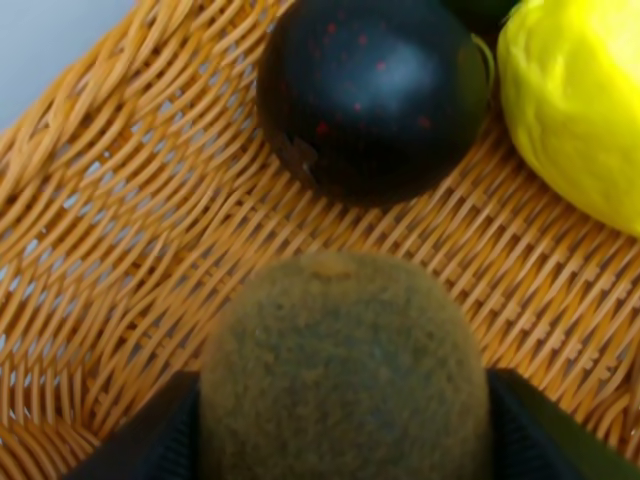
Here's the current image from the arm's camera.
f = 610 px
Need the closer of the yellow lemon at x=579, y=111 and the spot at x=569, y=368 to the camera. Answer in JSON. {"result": "yellow lemon at x=579, y=111"}
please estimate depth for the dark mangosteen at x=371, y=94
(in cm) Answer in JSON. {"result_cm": 14.2}
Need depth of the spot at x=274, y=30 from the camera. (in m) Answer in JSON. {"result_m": 0.157}
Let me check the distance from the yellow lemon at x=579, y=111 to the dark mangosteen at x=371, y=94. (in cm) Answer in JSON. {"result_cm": 5.2}
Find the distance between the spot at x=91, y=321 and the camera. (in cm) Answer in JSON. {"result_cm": 17.6}
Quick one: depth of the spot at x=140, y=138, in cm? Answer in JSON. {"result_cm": 16.4}
